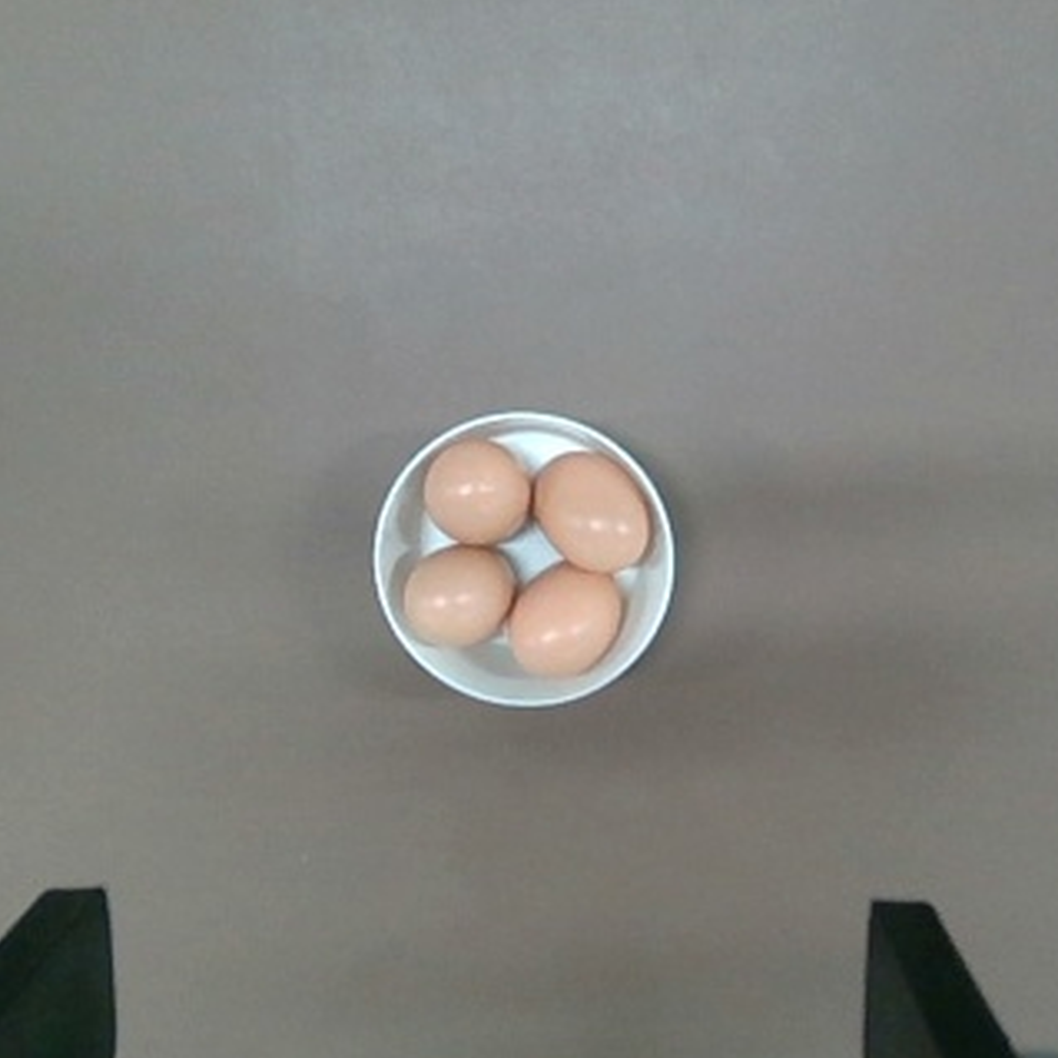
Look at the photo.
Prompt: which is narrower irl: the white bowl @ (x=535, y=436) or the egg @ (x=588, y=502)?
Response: egg

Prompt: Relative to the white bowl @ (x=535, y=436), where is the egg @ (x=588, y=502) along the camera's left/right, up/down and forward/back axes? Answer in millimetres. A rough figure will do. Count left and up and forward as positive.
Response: [-22, -27, -32]

